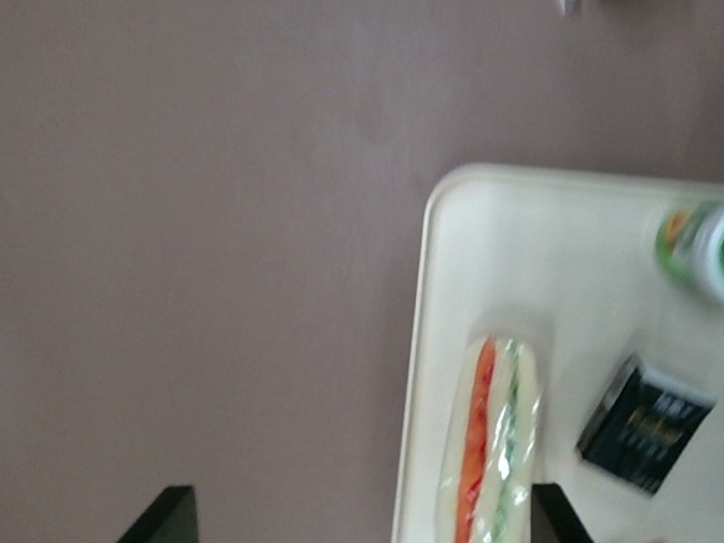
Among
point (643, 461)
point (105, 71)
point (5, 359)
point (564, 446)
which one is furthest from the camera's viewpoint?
point (5, 359)

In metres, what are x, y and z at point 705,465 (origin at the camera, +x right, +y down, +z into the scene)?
(0.227, 0.128, 0.352)

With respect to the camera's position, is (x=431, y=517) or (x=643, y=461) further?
(x=431, y=517)

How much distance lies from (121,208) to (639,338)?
35.6cm

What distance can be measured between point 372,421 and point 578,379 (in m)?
0.142

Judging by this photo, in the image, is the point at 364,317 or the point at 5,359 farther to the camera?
the point at 5,359

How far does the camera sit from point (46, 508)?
1.450ft

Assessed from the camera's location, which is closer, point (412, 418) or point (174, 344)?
point (412, 418)

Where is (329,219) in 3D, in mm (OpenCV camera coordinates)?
(-21, -34, 379)

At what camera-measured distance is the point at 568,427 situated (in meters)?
0.364

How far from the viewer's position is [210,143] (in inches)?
15.21

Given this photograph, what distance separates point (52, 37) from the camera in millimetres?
396

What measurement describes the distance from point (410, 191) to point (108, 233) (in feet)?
0.693

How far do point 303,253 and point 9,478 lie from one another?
0.958ft

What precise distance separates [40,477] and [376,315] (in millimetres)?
289

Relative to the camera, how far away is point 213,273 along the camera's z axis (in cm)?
39.7

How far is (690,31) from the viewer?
1.076 ft

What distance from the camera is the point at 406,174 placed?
367mm

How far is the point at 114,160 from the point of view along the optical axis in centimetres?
39.9

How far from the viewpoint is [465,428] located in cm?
36.3

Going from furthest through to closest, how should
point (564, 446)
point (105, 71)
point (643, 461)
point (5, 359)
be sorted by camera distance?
point (5, 359)
point (105, 71)
point (564, 446)
point (643, 461)

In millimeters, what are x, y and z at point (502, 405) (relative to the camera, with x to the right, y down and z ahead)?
(87, 83, 346)

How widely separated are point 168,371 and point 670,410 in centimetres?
33.4
